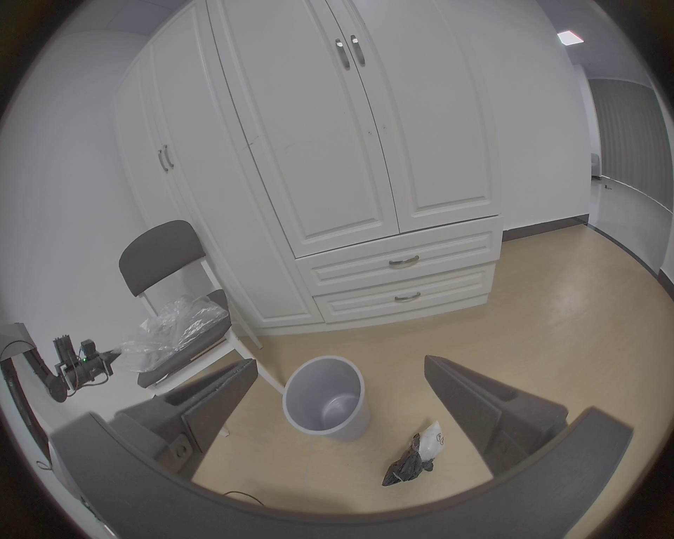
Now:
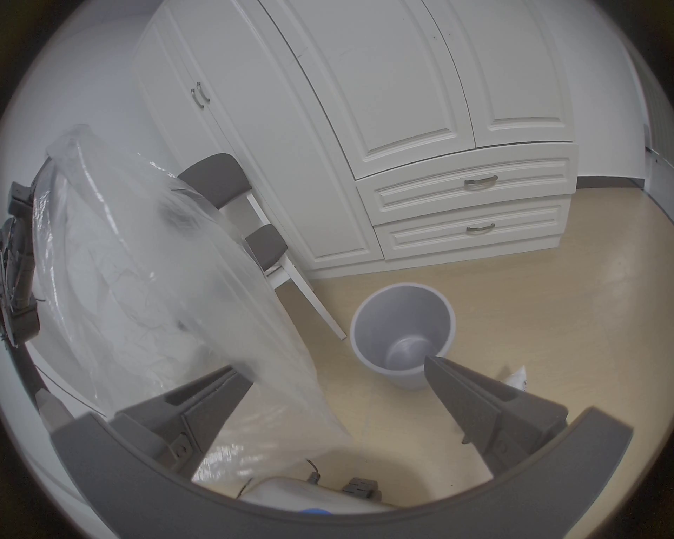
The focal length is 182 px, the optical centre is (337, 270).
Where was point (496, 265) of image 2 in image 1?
[425, 326]
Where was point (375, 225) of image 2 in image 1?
[314, 295]
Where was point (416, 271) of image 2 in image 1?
[353, 332]
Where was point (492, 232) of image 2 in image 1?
[419, 299]
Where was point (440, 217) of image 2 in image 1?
[369, 290]
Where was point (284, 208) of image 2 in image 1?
[235, 274]
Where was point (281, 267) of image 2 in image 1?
[225, 340]
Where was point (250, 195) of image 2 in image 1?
[203, 261]
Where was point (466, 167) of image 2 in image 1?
[390, 251]
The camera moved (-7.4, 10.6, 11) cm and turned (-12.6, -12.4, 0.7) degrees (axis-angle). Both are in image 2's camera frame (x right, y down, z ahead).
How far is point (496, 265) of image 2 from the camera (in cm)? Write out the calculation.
Same point in image 1: (425, 326)
Lens distortion: too large to triangulate
Depth by eye ≈ 58.5 cm
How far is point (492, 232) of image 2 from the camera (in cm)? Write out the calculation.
Same point in image 1: (419, 299)
Lens distortion: too large to triangulate
Depth by eye ≈ 54.3 cm
